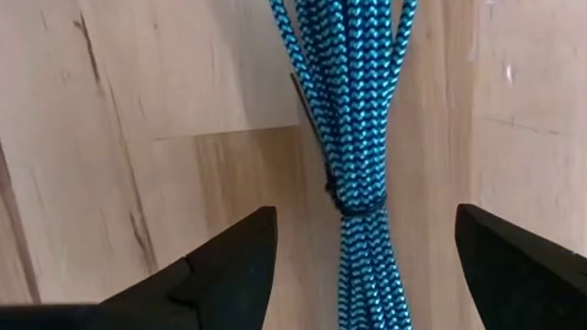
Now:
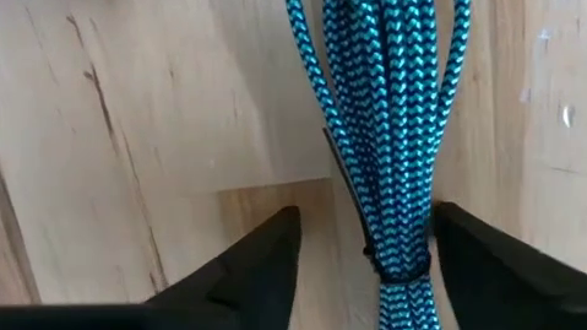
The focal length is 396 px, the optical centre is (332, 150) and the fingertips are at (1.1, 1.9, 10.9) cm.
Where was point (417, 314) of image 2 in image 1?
[373, 245]
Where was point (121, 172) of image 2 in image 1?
[106, 115]
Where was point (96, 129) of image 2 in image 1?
[83, 74]
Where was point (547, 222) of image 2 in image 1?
[493, 171]
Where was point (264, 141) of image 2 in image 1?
[238, 91]
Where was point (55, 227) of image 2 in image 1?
[44, 170]
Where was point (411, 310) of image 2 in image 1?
[367, 242]
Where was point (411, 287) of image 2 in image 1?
[367, 219]
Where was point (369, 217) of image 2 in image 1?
[330, 156]
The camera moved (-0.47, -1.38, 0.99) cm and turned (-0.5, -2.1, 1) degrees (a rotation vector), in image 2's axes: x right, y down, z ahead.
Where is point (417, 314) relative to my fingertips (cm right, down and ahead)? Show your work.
Match in image 1: (373, 245)
Lens distortion: small
With the camera's turn undone = (373, 245) rotated by (0.5, 2.1, -1) degrees = (389, 241)
Shift in y = 241 - 314 = -73 px
Pixels from centre = 241 - 150 = 91 px
Depth = (focal length * move down - pixels from centre * move ahead) / shift = (396 * (-1.38) - 91 * 0.99) / (-73) = (-546.48 - 90.09) / (-73) = -636.57 / (-73) = 8.7 cm
Right of the camera = (x - centre x) * depth / focal length = (417 - 332) * 8.7 / 396 = 1.9 cm
Down from the camera = (y - centre y) * depth / focal length = (314 - 150) * 8.7 / 396 = 3.6 cm
Offset = (right, down, depth) - fingertips = (1.9, 3.6, 8.7) - (1.1, 1.9, 10.9) = (0.8, 1.7, -2.2) cm
Between the fingers? maybe
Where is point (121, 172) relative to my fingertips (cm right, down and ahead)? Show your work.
Match in image 1: (106, 115)
Lens distortion: small
With the camera's turn undone = (106, 115) rotated by (0.5, 2.1, -1) degrees = (124, 116)
Shift in y = 116 - 172 = -56 px
Pixels from centre = 116 - 150 = -34 px
Depth = (focal length * move down - pixels from centre * move ahead) / shift = (396 * (-1.38) - (-34) * 0.99) / (-56) = (-546.48 - (-33.66)) / (-56) = -512.82 / (-56) = 9.2 cm
Right of the camera = (x - centre x) * depth / focal length = (121 - 332) * 9.2 / 396 = -4.9 cm
Down from the camera = (y - centre y) * depth / focal length = (172 - 150) * 9.2 / 396 = 0.5 cm
Offset = (right, down, depth) - fingertips = (-4.9, 0.5, 9.2) - (1.1, 1.9, 10.9) = (-6.0, -1.4, -1.7) cm
Between the fingers? no
